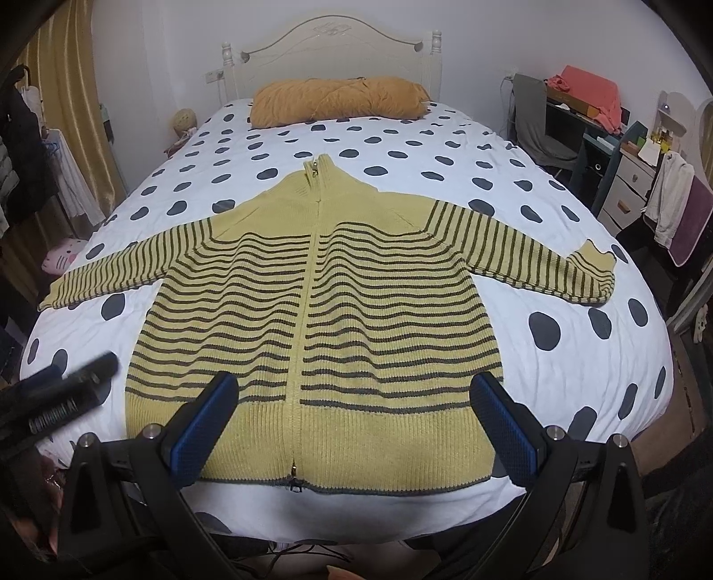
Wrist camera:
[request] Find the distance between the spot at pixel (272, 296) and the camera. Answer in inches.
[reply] 14.1
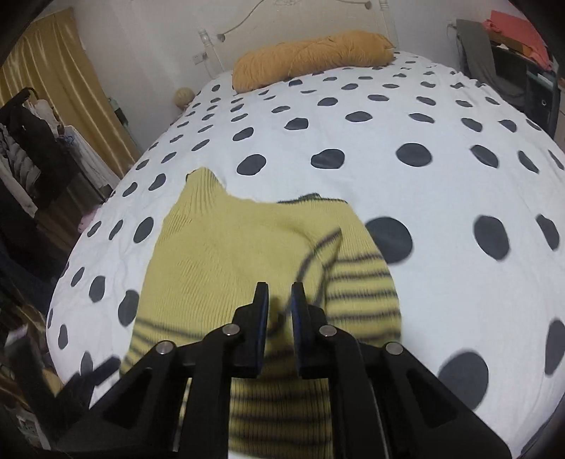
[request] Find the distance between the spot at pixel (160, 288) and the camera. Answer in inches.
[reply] 7.2
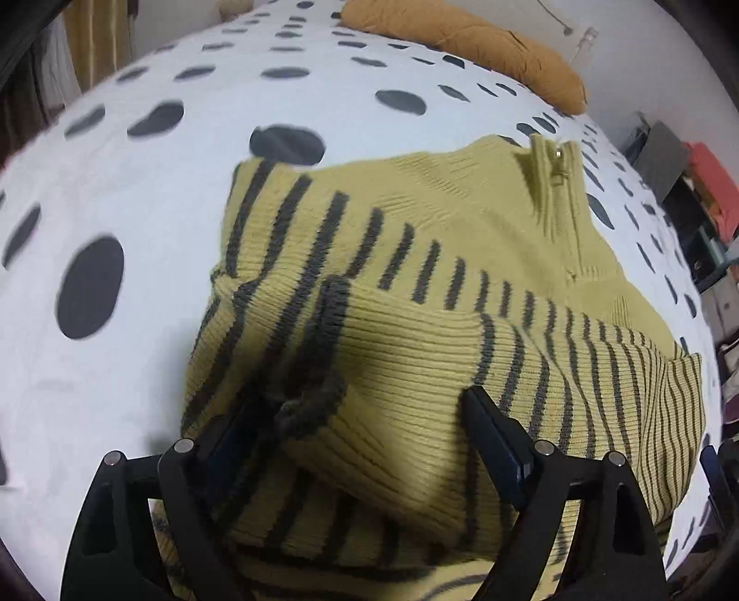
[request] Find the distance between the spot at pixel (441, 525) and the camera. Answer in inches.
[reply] 3.3
